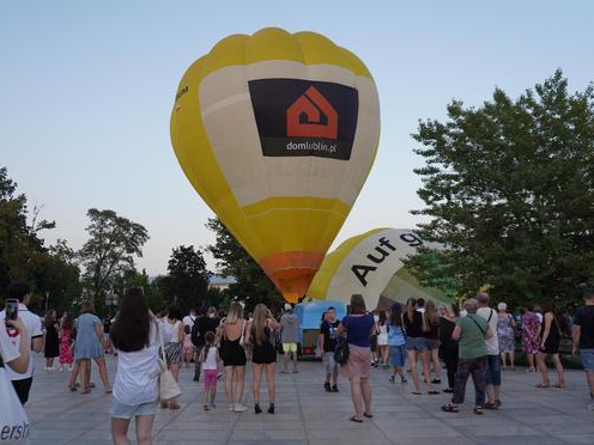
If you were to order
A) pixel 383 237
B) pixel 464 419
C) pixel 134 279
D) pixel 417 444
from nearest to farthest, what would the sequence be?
1. pixel 417 444
2. pixel 464 419
3. pixel 383 237
4. pixel 134 279

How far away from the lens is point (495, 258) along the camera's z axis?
21.3 m

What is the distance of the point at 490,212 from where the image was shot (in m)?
21.9

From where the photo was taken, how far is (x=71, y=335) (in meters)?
19.4

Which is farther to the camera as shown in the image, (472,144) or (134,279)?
(134,279)

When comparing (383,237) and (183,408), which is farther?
(383,237)

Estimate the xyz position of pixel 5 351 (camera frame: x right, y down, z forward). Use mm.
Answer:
(-1946, 860, 4307)

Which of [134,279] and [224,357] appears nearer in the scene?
[224,357]

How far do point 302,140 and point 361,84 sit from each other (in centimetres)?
368

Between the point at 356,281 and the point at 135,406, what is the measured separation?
26.8 metres

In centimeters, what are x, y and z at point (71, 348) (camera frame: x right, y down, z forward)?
(-697, 390, 2003)

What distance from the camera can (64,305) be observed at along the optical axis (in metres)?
68.2

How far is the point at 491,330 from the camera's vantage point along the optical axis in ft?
35.8

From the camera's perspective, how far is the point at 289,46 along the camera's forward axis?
75.6ft

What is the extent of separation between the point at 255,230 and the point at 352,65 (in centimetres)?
701

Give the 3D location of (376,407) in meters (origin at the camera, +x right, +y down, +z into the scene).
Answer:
(1.32, 3.09, 11.11)

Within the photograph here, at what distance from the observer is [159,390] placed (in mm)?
6024

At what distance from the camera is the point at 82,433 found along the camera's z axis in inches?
344

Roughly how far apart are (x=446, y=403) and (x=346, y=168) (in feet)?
41.2

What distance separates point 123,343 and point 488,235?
18.0 m

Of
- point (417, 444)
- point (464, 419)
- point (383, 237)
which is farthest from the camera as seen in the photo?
point (383, 237)

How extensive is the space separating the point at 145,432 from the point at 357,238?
98.2 ft

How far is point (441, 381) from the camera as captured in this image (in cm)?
1528
